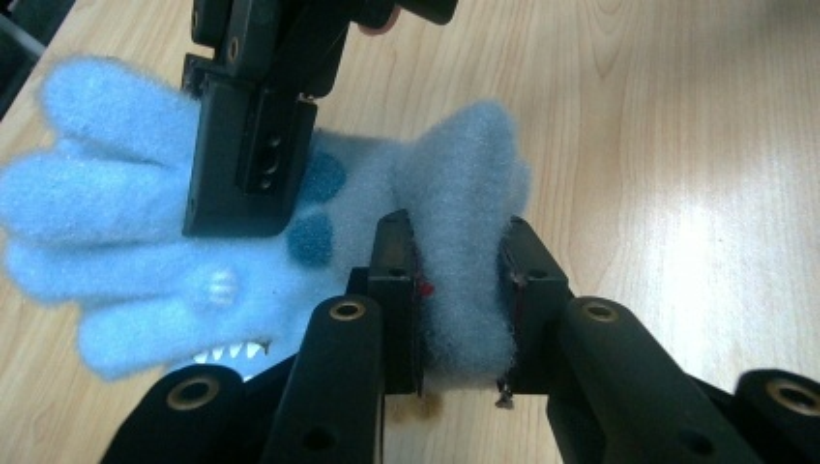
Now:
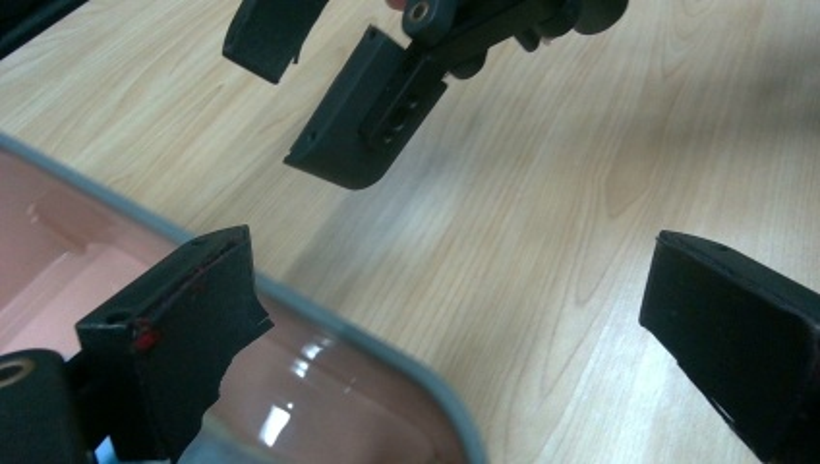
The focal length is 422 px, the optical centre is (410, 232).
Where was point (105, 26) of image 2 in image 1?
out of view
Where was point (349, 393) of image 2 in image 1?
out of view
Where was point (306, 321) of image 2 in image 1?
out of view
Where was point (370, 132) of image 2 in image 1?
moved
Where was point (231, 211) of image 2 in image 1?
hidden
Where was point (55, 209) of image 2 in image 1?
out of view
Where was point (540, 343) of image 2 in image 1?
out of view
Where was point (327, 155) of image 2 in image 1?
moved
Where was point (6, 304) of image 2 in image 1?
out of view
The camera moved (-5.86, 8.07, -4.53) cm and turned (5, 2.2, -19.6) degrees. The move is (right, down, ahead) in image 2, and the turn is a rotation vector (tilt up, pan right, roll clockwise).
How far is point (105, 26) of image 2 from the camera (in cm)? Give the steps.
Match in image 1: out of view, so can't triangulate
Depth by eye ≈ 36.0 cm
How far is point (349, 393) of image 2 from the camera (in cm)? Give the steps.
Match in image 1: out of view, so can't triangulate
Depth by eye ≈ 19.6 cm
